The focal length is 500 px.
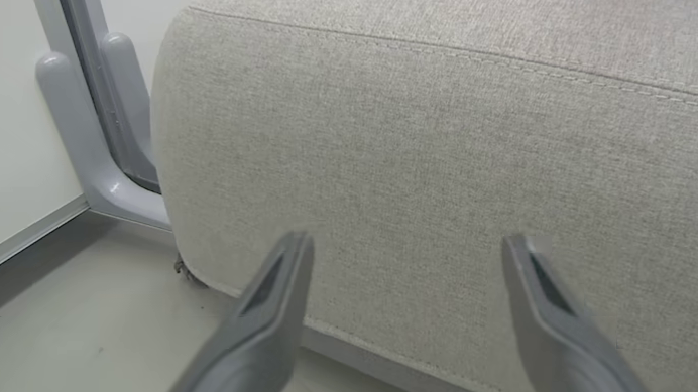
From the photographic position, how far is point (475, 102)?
9.65 inches

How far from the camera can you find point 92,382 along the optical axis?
50.6 centimetres

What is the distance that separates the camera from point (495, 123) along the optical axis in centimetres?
24.1

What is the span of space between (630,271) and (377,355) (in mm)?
201

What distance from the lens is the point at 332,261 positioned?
33.3 centimetres

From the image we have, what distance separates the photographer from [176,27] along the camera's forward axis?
14.50 inches

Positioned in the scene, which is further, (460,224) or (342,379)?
(342,379)

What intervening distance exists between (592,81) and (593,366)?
0.631 feet

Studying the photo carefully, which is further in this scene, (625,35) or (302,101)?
(302,101)

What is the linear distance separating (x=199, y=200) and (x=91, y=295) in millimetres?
308

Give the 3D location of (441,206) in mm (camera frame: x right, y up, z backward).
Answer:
(51, -6, -267)

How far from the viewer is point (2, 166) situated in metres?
0.548

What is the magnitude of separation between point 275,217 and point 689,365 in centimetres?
26.2

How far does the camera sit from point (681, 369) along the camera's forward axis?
0.228 metres

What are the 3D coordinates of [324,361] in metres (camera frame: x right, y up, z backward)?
(-0.024, -0.168, -0.502)

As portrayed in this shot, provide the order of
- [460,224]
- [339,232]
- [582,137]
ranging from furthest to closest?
[339,232], [460,224], [582,137]

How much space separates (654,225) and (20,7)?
59.2 cm

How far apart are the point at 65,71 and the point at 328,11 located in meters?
0.398

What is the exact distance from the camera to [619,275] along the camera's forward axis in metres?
0.226

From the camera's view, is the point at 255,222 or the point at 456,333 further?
the point at 255,222

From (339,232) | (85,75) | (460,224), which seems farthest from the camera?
(85,75)

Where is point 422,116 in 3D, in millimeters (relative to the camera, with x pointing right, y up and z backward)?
(39, 42, -260)

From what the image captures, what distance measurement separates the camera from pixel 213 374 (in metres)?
0.074
